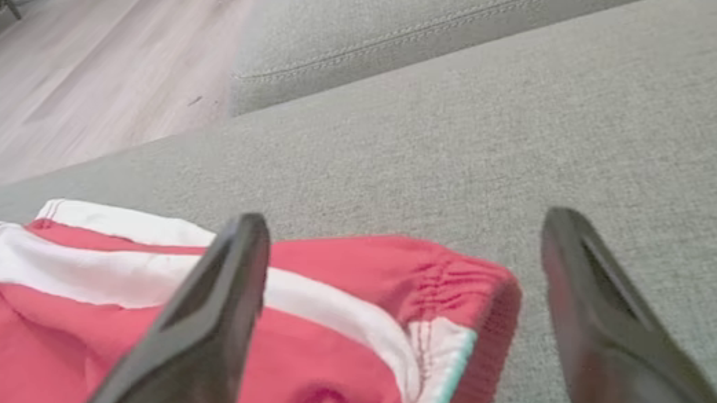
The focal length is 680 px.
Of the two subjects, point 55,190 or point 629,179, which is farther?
point 55,190

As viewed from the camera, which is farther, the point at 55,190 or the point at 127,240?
the point at 55,190

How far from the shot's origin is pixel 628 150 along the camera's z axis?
24.4 cm

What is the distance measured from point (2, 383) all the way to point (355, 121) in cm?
18.9

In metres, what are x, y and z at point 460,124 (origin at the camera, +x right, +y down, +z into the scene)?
(0.046, -0.035, 0.301)

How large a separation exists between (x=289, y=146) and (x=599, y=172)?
0.537ft

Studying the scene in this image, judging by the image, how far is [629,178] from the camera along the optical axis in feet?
0.762

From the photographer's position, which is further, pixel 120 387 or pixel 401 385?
pixel 401 385

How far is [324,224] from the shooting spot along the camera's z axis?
0.274m

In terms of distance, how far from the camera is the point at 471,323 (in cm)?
13.9

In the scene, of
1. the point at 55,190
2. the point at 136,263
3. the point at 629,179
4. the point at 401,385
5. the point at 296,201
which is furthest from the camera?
the point at 55,190

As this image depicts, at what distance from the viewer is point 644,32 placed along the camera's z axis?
0.319 m

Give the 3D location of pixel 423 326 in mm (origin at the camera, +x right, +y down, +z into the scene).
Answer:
(14, 27, 146)

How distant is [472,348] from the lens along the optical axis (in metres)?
0.137

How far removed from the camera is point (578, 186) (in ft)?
0.780

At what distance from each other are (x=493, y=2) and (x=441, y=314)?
1.375 feet

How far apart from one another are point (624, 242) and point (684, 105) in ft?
0.261

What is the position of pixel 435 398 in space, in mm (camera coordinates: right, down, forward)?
(15, 38, 132)

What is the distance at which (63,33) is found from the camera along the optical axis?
7.944 ft

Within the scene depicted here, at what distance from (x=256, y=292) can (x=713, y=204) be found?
0.555 feet

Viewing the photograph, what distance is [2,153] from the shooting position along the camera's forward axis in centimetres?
166.8

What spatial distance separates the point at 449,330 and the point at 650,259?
0.306ft

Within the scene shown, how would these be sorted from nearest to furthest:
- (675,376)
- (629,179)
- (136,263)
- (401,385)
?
(675,376), (401,385), (629,179), (136,263)
